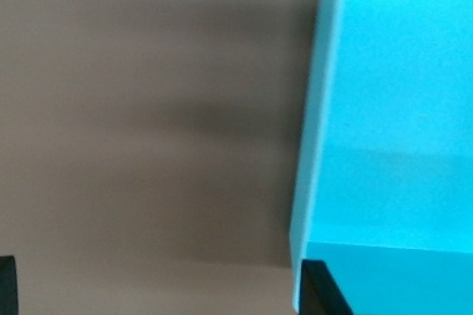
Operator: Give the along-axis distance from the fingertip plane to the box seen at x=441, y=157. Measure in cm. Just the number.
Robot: 30.7
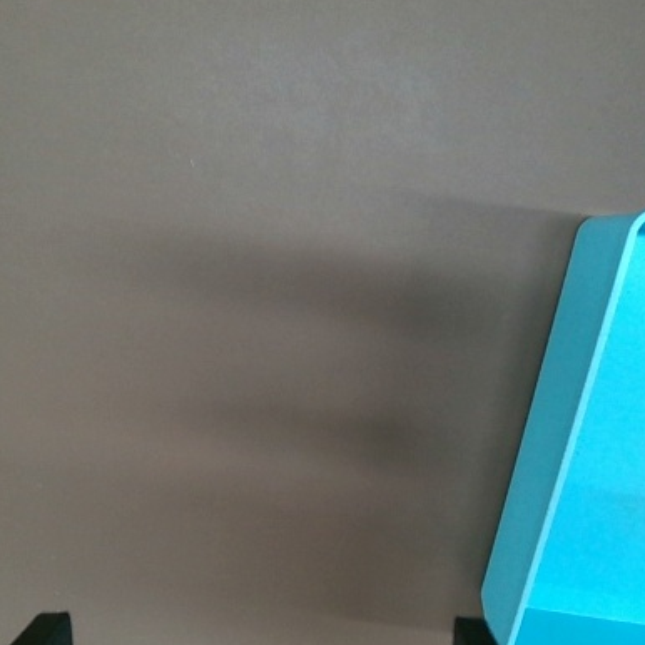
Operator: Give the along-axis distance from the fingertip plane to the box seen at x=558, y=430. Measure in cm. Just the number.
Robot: 22.3
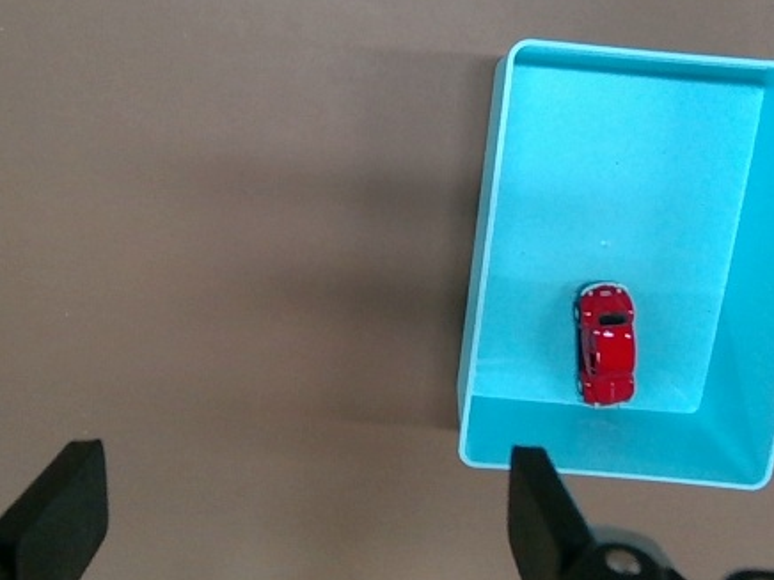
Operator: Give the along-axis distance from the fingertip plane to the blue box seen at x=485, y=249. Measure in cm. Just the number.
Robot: 32.3
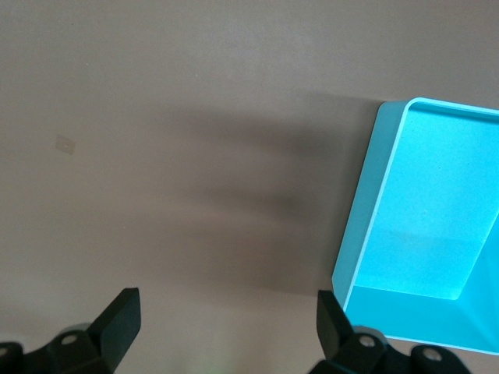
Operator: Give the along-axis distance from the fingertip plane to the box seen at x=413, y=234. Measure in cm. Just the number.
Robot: 30.3
